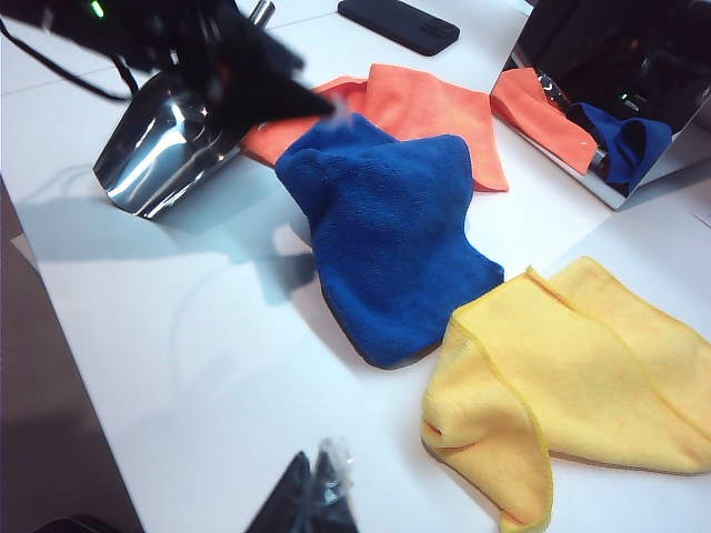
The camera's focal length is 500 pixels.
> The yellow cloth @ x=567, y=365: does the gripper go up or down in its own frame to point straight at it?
down
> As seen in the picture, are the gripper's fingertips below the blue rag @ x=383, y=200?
yes
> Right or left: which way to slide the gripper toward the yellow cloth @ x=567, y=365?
right
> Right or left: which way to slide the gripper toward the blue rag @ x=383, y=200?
right
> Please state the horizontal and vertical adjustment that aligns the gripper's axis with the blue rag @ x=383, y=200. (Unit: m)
right 0.019 meters; down 0.074 meters
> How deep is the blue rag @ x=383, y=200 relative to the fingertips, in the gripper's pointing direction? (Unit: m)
0.284 meters
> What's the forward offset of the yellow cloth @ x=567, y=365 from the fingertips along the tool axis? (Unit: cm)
20.8 centimeters
